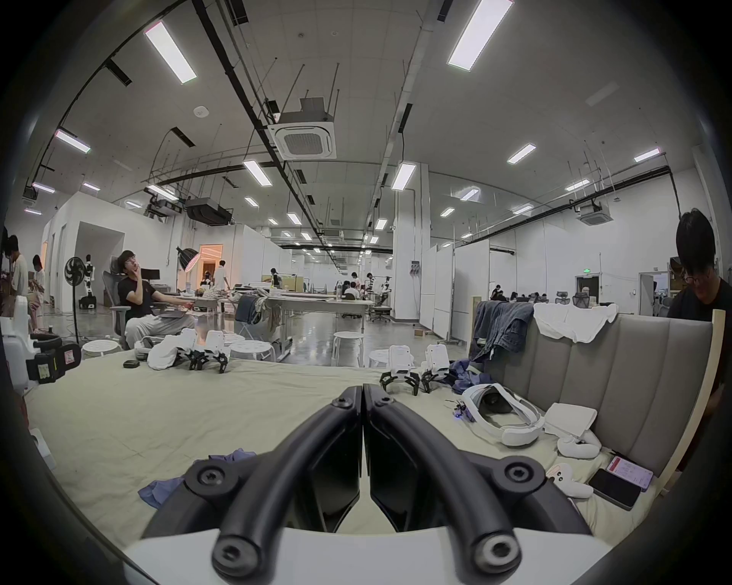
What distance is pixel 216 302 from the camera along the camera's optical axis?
229.1cm

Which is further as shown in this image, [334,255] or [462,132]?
[334,255]

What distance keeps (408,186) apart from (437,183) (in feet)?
4.07

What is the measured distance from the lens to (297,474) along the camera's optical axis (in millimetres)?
46

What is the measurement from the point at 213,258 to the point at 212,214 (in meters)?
1.50

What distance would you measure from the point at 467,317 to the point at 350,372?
3.08 m

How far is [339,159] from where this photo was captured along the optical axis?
233.27 inches

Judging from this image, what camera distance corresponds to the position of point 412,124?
13.881ft

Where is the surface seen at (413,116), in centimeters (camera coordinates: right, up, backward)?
(111.9, 420.3, -396.8)

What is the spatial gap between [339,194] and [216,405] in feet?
25.67

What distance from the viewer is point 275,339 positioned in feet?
8.62

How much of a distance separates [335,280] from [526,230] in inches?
289.71

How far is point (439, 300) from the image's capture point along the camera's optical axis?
426.5cm

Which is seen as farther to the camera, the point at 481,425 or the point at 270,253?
the point at 270,253

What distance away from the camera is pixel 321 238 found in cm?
771.4

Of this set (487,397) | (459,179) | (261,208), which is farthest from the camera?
(261,208)

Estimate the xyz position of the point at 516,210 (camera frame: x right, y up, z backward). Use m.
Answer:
(5.646, 3.121, -6.538)

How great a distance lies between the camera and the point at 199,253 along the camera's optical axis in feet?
18.23

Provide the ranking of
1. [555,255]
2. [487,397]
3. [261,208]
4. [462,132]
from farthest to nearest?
[261,208], [555,255], [462,132], [487,397]

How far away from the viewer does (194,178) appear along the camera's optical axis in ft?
17.05

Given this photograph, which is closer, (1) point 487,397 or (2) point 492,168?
(1) point 487,397

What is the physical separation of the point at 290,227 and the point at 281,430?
8.35 metres

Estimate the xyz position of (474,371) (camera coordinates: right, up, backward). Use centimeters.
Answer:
(52.8, -38.8, -93.5)
